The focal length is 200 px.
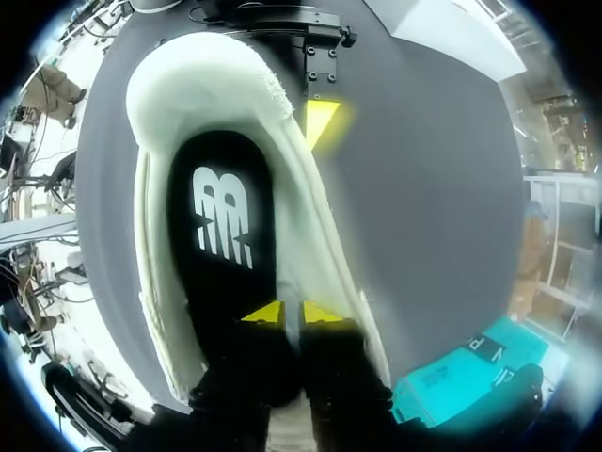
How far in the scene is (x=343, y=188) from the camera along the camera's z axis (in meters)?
0.147

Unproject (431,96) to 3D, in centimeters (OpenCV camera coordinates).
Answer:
(14.6, -14.0, 14.0)

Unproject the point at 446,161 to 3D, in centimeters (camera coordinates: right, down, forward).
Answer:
(15.4, -6.6, 15.0)

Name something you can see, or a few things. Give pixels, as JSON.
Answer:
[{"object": "insole", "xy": [221, 217]}]

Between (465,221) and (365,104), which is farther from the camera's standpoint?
(465,221)

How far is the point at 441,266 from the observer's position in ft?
0.537

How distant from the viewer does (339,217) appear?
15.0 cm

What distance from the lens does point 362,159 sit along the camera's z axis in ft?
0.476

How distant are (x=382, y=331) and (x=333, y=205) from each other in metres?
0.138

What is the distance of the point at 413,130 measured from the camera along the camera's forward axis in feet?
0.472

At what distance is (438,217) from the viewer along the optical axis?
15.6 cm

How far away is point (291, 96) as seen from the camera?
5.32 inches

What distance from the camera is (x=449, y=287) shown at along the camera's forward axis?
0.169 metres

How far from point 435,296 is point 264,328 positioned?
0.624 ft

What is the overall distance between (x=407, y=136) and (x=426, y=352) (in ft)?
0.858

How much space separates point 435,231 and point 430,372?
0.661 feet
